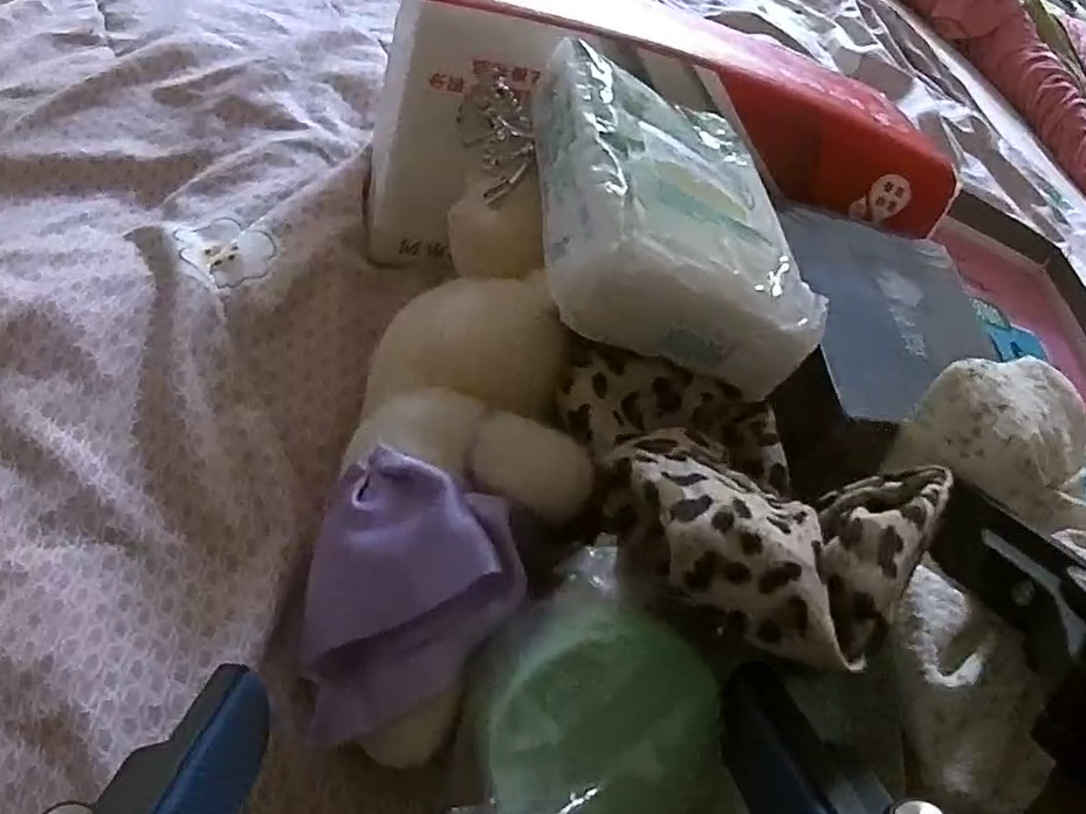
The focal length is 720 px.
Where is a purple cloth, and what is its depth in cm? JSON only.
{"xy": [400, 590], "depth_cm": 10.3}
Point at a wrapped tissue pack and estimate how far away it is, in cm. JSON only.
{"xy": [658, 215], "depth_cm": 11.2}
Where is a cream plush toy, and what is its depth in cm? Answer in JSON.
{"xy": [471, 356], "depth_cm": 12.6}
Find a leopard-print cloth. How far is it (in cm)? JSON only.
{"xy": [716, 508], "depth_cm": 9.5}
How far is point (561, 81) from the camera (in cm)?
13.3
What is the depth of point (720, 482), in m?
0.101
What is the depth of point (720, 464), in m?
0.113
